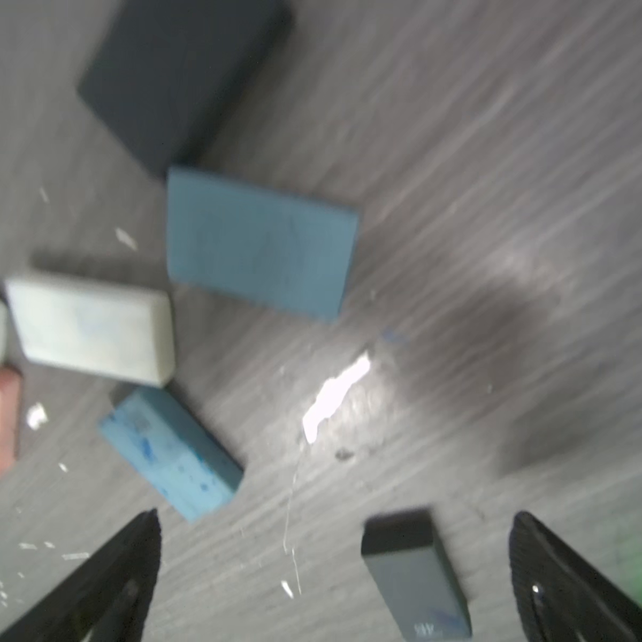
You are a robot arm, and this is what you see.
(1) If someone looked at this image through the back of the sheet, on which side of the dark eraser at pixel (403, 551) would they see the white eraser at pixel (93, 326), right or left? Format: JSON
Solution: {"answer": "right"}
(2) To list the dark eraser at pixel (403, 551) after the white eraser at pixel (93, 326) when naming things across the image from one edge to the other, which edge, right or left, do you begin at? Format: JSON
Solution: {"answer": "left"}
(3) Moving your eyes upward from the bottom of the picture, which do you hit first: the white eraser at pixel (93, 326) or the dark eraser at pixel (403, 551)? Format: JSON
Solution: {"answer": "the dark eraser"}
